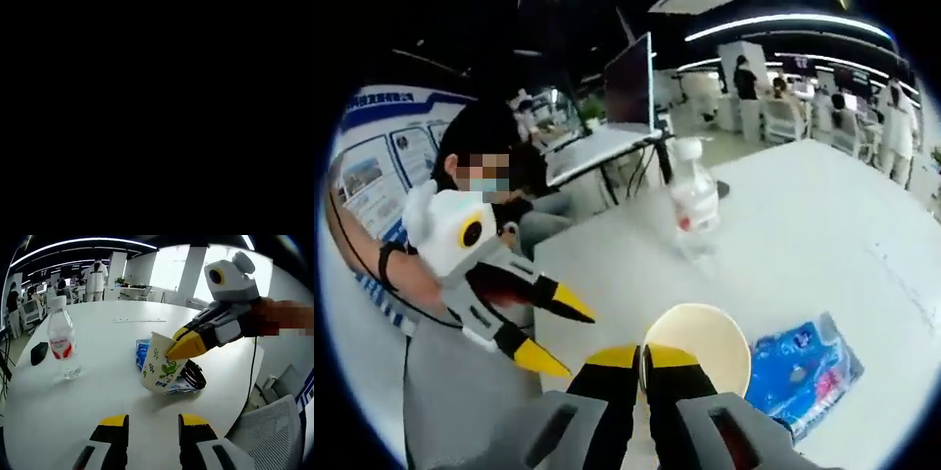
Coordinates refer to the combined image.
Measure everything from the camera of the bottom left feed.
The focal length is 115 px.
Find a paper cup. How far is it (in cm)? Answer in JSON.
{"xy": [159, 371], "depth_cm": 15.7}
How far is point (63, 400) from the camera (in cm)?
16.9
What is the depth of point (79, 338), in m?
0.337
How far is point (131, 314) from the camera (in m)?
0.619
